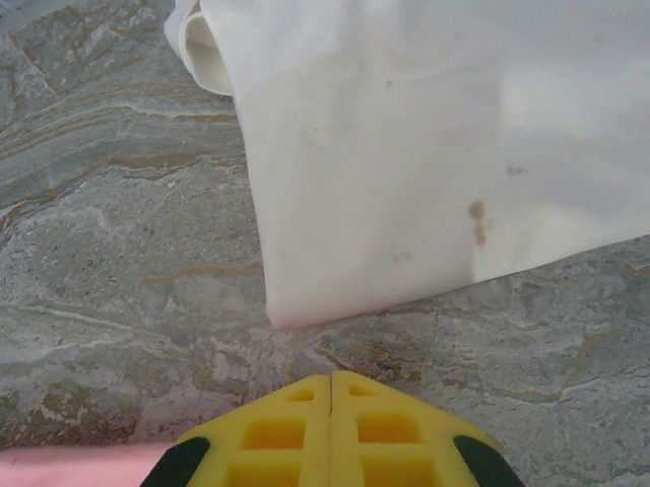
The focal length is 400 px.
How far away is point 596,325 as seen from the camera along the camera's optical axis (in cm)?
13.8

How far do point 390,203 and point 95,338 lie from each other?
0.144m

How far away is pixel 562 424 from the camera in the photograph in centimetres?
13.5

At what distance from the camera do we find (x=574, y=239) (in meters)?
0.133

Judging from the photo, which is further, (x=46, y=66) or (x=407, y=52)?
(x=46, y=66)

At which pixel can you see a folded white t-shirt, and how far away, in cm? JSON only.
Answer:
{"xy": [427, 142], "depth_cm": 14.5}

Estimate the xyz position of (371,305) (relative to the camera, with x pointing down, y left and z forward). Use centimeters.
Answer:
(2.3, -1.6, 14.6)

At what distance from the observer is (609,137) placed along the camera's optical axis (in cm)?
13.0

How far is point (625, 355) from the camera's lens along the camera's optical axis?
0.135m

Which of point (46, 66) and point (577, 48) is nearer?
point (577, 48)

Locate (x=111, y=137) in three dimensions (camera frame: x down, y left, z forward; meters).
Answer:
(-0.053, 0.107, 0.196)

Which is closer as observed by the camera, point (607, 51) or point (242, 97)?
point (607, 51)

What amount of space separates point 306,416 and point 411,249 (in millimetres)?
84

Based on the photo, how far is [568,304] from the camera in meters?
0.141

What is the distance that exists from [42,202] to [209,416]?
0.138m

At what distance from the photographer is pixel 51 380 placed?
17.9 cm

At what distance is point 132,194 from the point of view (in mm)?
188

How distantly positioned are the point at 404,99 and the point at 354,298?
7.7 cm
